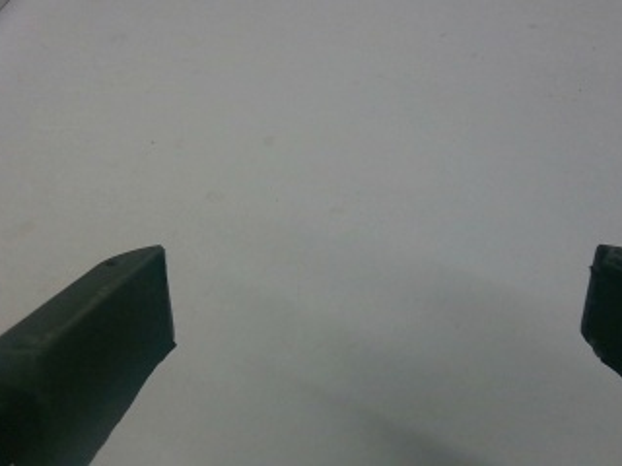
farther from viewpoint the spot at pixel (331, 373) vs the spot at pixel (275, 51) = The spot at pixel (275, 51)
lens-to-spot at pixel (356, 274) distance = 18.5 centimeters
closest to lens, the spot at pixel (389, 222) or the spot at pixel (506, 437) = The spot at pixel (506, 437)
